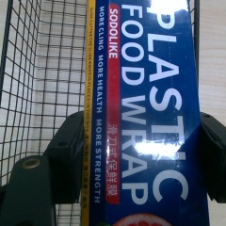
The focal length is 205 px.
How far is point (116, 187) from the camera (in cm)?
7.7
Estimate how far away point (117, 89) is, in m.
0.09
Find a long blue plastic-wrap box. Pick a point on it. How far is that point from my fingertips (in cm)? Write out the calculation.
Where the fingertips would meet: at (136, 126), depth ≈ 11.4 cm
Long blue plastic-wrap box: at (150, 108), depth ≈ 8.5 cm
Forward = object depth - fingertip depth = 8.5 - 11.4 = -2.9 cm
Right of the fingertips ≈ 0.3 cm
Down from the fingertips ≈ -0.9 cm
Total distance = sqrt(forward^2 + right^2 + down^2) = sqrt((-2.9)^2 + 0.3^2 + (-0.9)^2) = 3.1 cm
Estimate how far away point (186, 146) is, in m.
0.08
